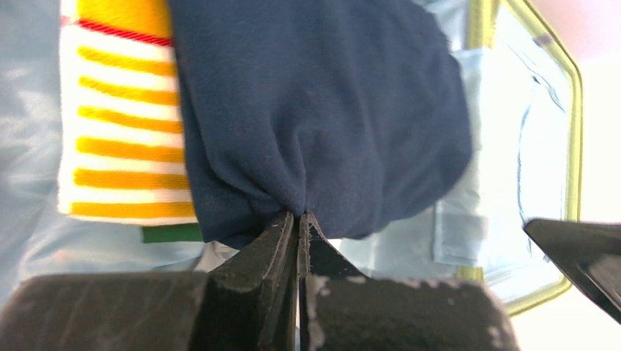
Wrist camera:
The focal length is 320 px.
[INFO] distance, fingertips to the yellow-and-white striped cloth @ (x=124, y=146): 9.9 cm.
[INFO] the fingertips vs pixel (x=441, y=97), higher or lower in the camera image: Lower.
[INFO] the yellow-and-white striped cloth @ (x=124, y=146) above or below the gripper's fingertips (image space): Above.
